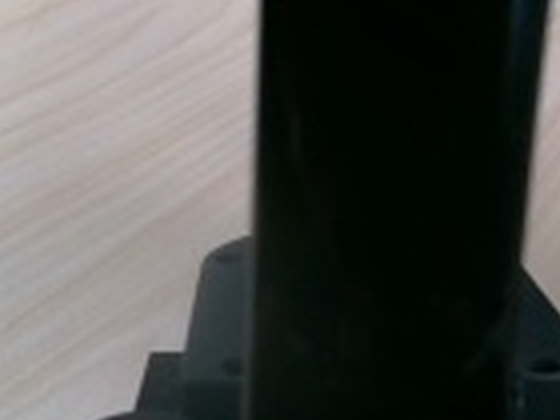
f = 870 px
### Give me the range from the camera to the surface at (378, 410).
about 6.4 centimeters

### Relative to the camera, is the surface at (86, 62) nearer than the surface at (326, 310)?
no

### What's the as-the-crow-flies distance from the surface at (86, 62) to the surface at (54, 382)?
about 14.6 centimeters

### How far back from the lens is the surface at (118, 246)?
about 27.0 centimeters

